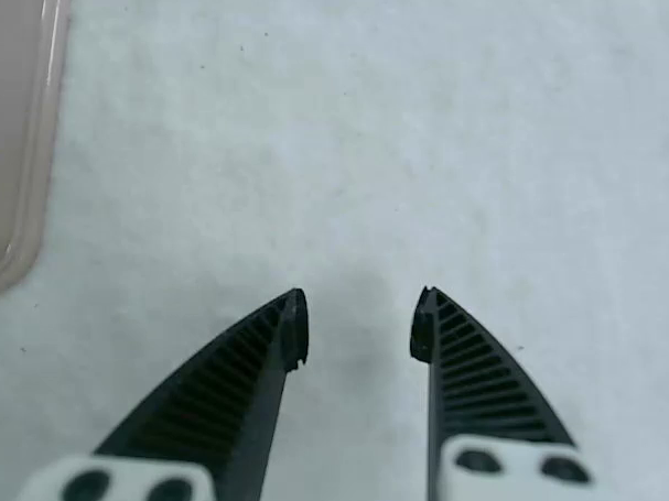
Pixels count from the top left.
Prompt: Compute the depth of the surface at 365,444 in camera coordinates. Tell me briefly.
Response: 20.7 cm.

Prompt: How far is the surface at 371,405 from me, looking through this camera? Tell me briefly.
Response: Around 20.9 cm.

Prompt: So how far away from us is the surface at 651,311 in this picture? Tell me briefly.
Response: Approximately 22.4 cm.

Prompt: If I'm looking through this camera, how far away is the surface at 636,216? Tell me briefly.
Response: Somewhere near 22.6 cm.

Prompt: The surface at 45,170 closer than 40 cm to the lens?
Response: Yep.

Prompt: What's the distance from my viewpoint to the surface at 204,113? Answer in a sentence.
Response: I'd estimate 21.4 cm.

